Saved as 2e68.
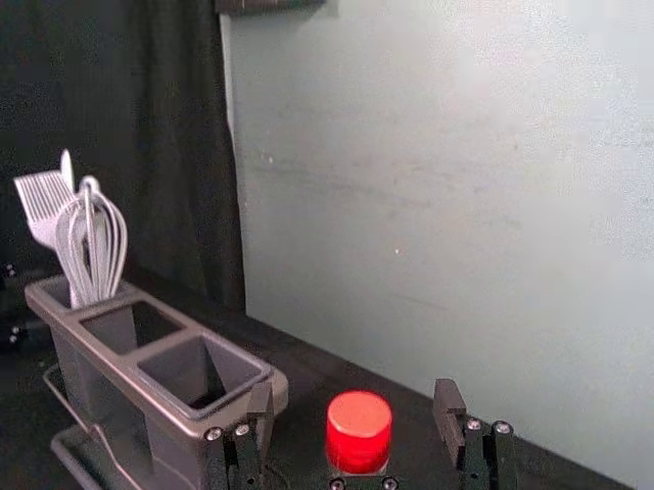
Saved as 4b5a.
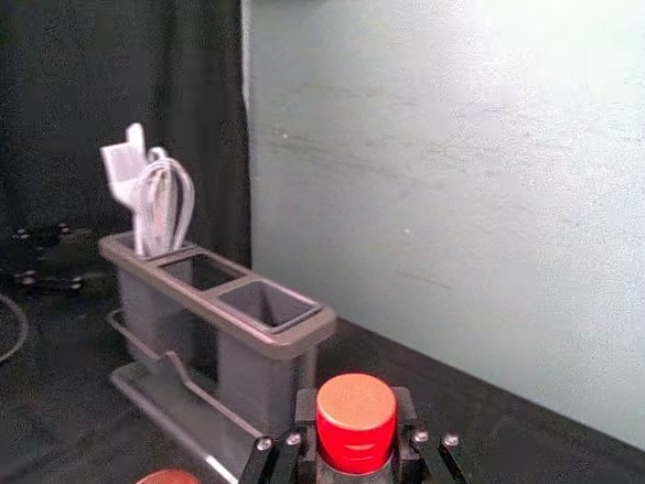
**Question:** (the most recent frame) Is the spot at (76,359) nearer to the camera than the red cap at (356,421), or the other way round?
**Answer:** the red cap at (356,421)

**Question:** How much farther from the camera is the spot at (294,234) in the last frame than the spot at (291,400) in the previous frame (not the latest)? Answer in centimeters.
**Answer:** 61.6cm

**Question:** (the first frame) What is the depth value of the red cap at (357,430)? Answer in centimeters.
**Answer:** 17.2cm

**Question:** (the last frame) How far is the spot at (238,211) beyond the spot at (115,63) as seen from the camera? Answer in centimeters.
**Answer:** 21.3cm

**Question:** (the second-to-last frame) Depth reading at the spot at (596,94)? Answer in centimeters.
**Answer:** 53.1cm

